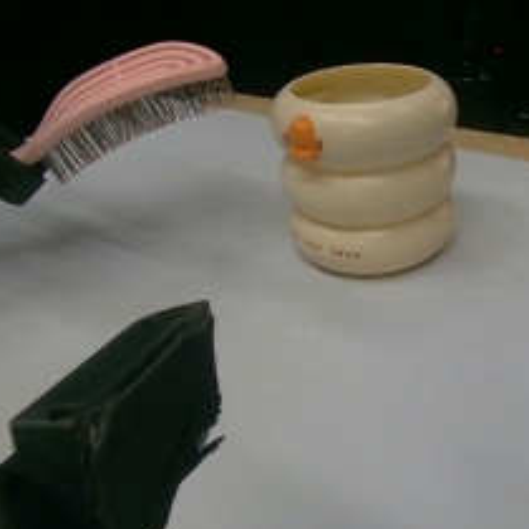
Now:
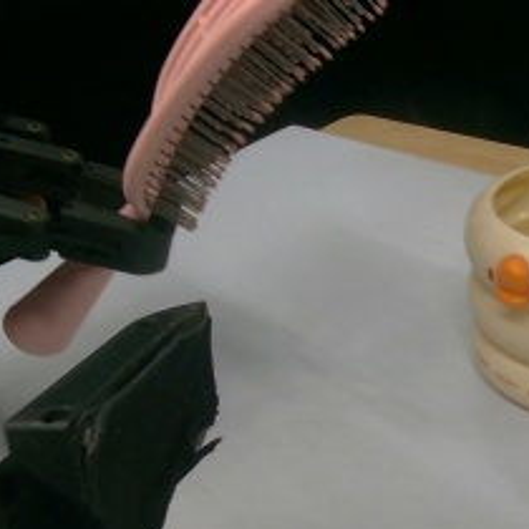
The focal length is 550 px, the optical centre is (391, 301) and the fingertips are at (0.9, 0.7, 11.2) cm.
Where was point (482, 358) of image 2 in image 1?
[295, 233]
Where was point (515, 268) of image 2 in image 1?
[301, 125]
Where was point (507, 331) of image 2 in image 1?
[307, 193]
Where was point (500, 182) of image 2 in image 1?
[302, 78]
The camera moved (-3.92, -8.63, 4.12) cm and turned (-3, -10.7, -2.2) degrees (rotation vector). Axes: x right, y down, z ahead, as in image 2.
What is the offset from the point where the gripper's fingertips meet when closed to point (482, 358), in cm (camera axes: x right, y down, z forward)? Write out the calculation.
Same point in image 1: (295, 233)
Lens distortion: small
Corrected for the turn = (295, 233) rotated by (3, 10.7, 2.2) degrees = (402, 203)
Disparity in y = 203 - 358 = -155 px
Pixels from centre = 203 - 301 = -98 px
Depth = (focal length × move down - pixels from centre × move ahead) / disparity = (550 × (-8.63) - (-98) × 4.12) / (-155) = (-4746.5 - (-403.76)) / (-155) = -4342.74 / (-155) = 28.0 cm
Right of the camera = (x - centre x) × depth / focal length = (482 - 391) × 28.0 / 550 = 4.6 cm
Down from the camera = (y - centre y) × depth / focal length = (358 - 301) × 28.0 / 550 = 2.9 cm
Offset = (right, down, depth) - fingertips = (4.6, 2.9, 28.0) - (0.9, 0.7, 11.2) = (3.7, 2.2, 16.8) cm
Between the fingers? no
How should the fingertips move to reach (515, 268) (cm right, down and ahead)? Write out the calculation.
Same point in image 1: (301, 125)
Lens distortion: small
Corrected for the turn = (301, 125) rotated by (3, 10.7, 2.2) degrees = (411, 94)
Disparity in y = 94 - 268 = -174 px
Pixels from centre = 94 - 301 = -207 px
Depth = (focal length × move down - pixels from centre × move ahead) / disparity = (550 × (-8.63) - (-207) × 4.12) / (-174) = (-4746.5 - (-852.84)) / (-174) = -3893.66 / (-174) = 22.4 cm
Right of the camera = (x - centre x) × depth / focal length = (515 - 391) × 22.4 / 550 = 5.1 cm
Down from the camera = (y - centre y) × depth / focal length = (268 - 301) × 22.4 / 550 = -1.3 cm
Offset = (right, down, depth) - fingertips = (5.1, -1.3, 22.4) - (0.9, 0.7, 11.2) = (4.2, -2.0, 11.2) cm
Between the fingers? no
